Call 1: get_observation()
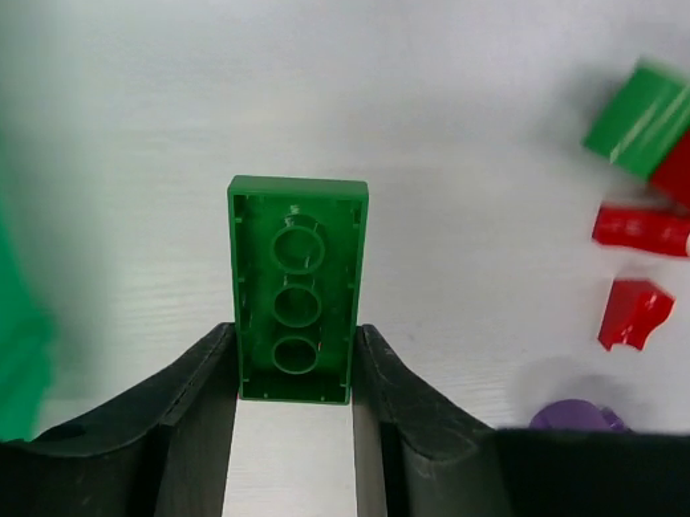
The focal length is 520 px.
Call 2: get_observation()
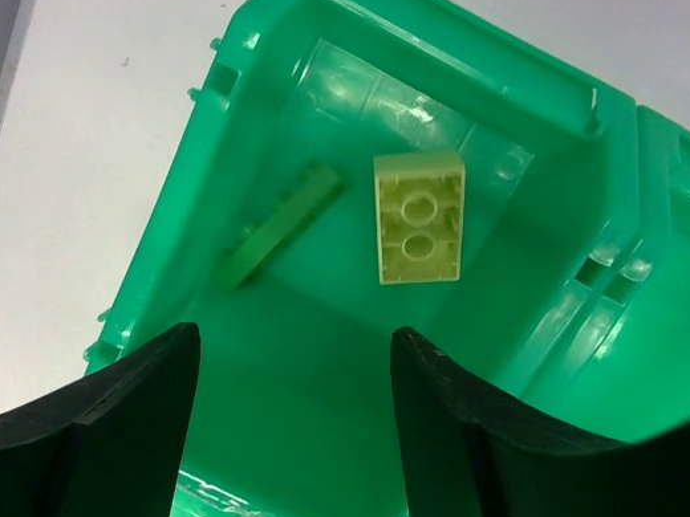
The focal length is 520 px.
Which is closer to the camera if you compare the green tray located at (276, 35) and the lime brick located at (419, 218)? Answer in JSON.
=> {"value": "green tray"}
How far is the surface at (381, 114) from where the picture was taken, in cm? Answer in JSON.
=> {"value_cm": 20.6}
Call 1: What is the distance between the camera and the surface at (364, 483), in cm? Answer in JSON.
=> {"value_cm": 10.1}
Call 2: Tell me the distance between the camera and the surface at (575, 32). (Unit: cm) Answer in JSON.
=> {"value_cm": 20.2}
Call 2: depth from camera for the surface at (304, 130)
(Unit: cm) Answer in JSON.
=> {"value_cm": 20.8}
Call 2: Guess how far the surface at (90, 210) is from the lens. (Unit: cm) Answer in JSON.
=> {"value_cm": 22.7}
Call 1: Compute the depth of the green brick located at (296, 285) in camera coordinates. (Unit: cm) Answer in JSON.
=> {"value_cm": 12.5}
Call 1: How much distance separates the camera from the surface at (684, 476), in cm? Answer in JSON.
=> {"value_cm": 3.3}
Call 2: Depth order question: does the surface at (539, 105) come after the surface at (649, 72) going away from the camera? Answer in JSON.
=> {"value": false}
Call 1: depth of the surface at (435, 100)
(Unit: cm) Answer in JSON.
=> {"value_cm": 19.8}
